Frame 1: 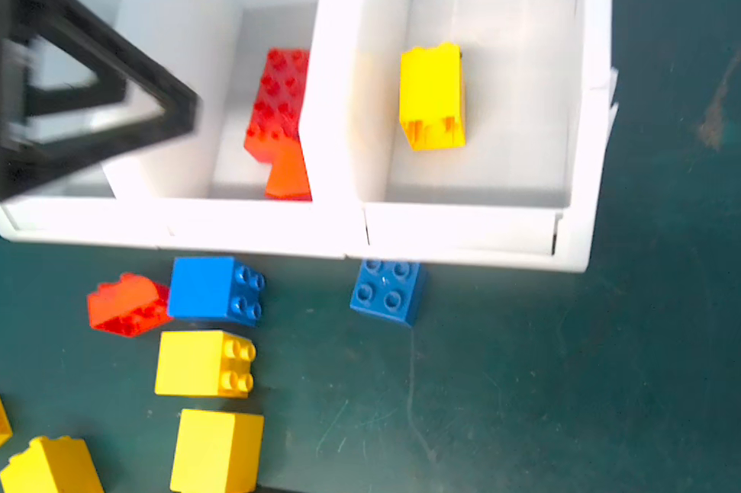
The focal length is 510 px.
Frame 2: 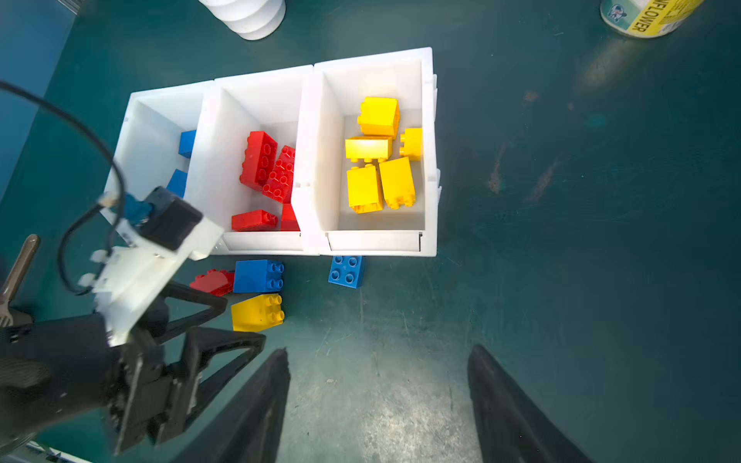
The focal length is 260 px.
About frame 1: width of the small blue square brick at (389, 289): 3.5cm
